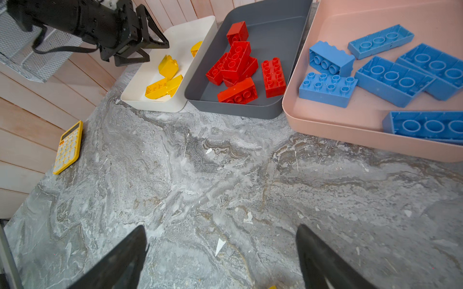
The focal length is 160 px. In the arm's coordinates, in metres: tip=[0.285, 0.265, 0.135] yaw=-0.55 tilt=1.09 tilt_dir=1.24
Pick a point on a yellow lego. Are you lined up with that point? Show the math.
Yellow lego: at (167, 66)
Where the gripper would land if it went straight down: (258, 242)
Offset right in the picture: about -0.165 m
Offset up in the picture: about 0.353 m
Picture right, in the arm's axes = (cos(yaw), sin(yaw)) = (cos(-0.55), sin(-0.55)) = (0.853, -0.523)
Picture up, in the arm's axes = (-sin(yaw), cos(yaw)) = (0.523, 0.853)
Move = offset right * picture right + offset up * picture up = -0.165 * (0.853, -0.523) + 0.353 * (0.523, 0.853) = (0.044, 0.387) m
New position = tip + move = (0.285, 0.265) + (0.044, 0.387) = (0.329, 0.652) m
Length of the move = sqrt(0.044^2 + 0.387^2) = 0.389 m
Lined up (within 0.02 m)? 0.389 >= 0.02, so no
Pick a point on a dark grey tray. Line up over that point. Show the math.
Dark grey tray: at (275, 19)
Where the gripper would land if it went straight down: (258, 242)
Offset right in the picture: about 0.100 m
Offset up in the picture: about 0.409 m
Picture right, in the arm's axes = (cos(yaw), sin(yaw)) = (cos(-0.55), sin(-0.55)) = (0.853, -0.523)
Picture up, in the arm's axes = (-sin(yaw), cos(yaw)) = (0.523, 0.853)
Move = offset right * picture right + offset up * picture up = 0.100 * (0.853, -0.523) + 0.409 * (0.523, 0.853) = (0.299, 0.297) m
New position = tip + move = (0.285, 0.265) + (0.299, 0.297) = (0.584, 0.562) m
Length of the move = sqrt(0.299^2 + 0.297^2) = 0.421 m
Lined up to begin with (within 0.02 m)? 0.421 >= 0.02, so no
